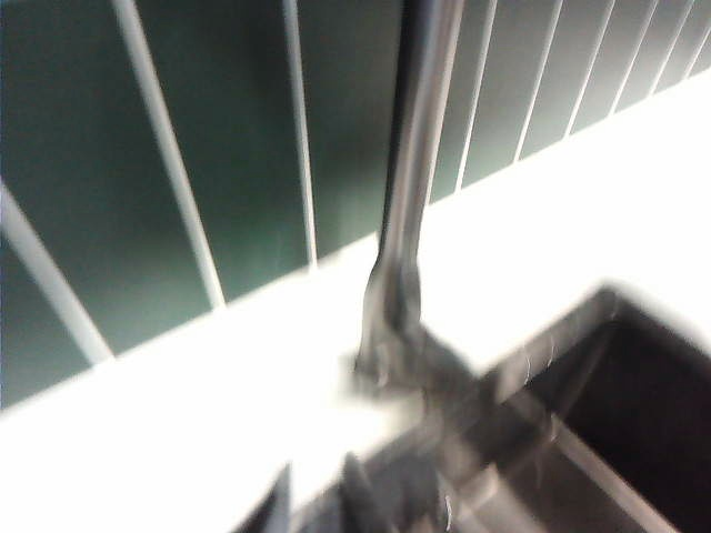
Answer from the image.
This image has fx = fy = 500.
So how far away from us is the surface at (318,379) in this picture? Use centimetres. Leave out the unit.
38.9
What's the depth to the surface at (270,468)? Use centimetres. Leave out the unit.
34.2
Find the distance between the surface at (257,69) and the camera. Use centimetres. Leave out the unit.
26.2
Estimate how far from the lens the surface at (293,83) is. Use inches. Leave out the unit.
11.1
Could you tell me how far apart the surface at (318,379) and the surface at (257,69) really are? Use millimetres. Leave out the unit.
229
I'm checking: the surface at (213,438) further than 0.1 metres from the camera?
Yes.
